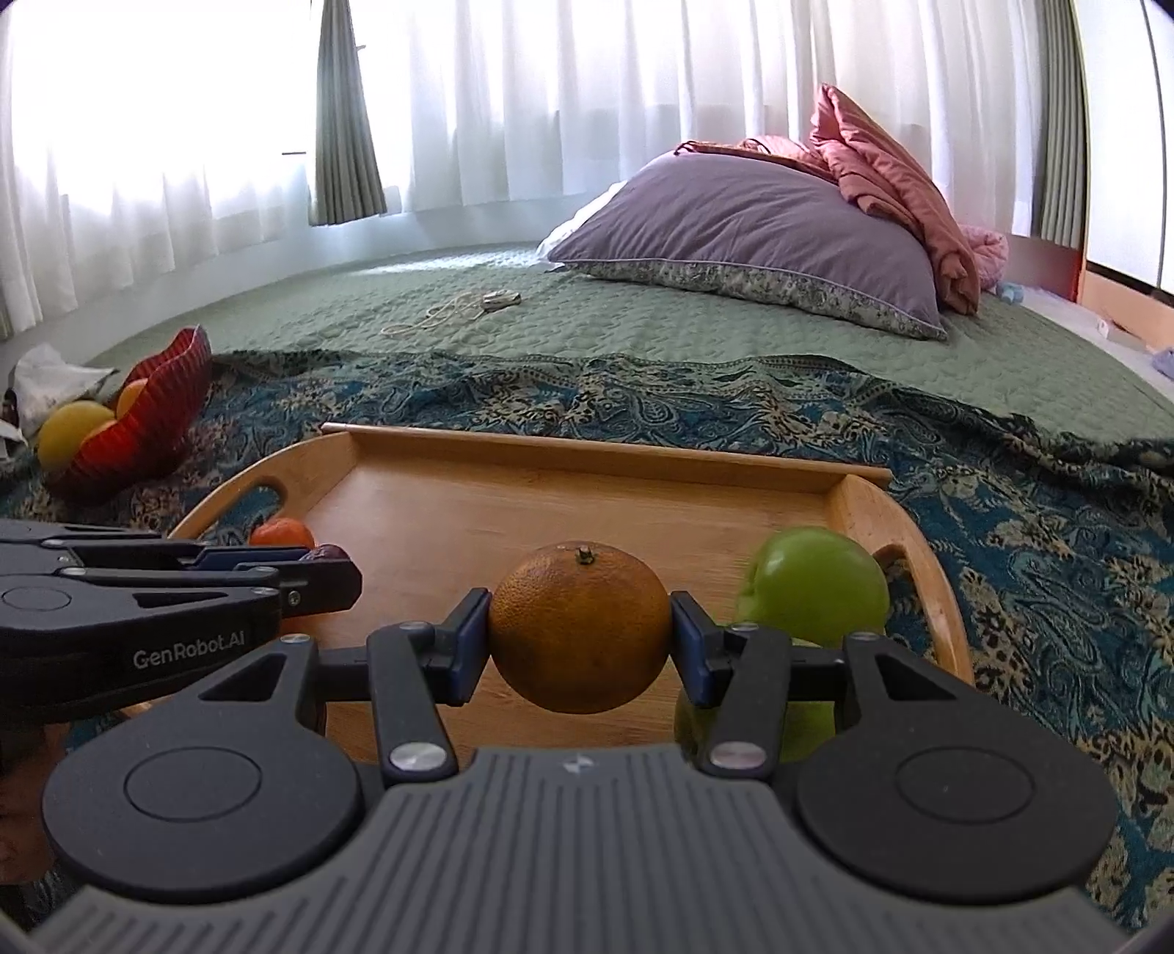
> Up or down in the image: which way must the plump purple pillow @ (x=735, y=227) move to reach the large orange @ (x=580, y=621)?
down
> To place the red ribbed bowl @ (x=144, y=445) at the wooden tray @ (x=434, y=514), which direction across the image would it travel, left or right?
right
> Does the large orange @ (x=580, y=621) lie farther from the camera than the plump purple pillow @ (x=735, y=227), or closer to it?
closer
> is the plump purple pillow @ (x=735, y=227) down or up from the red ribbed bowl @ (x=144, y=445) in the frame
up
